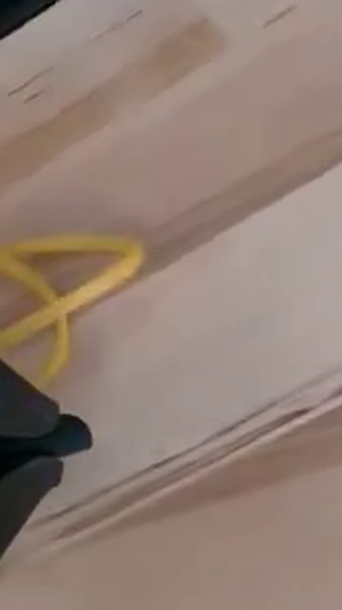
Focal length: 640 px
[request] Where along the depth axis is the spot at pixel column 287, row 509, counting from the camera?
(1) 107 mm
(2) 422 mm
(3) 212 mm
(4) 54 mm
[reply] 1
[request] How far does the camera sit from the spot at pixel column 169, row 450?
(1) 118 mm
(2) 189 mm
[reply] 1
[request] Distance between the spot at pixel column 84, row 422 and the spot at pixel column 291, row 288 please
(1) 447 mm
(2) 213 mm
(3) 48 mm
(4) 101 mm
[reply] 3
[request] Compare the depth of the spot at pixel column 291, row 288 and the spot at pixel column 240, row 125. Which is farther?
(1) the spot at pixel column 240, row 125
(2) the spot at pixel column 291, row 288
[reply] 1
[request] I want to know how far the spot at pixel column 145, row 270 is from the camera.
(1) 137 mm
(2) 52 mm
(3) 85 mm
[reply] 1
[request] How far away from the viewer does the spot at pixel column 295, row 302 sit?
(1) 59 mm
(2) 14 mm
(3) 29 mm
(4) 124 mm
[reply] 4
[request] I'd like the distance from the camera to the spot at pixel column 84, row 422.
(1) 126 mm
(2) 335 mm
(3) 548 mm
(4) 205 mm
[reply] 1
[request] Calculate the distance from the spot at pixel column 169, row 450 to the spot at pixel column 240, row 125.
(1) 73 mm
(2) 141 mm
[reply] 1
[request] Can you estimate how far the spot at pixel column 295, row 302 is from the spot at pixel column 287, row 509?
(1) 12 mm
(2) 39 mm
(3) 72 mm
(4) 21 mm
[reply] 2
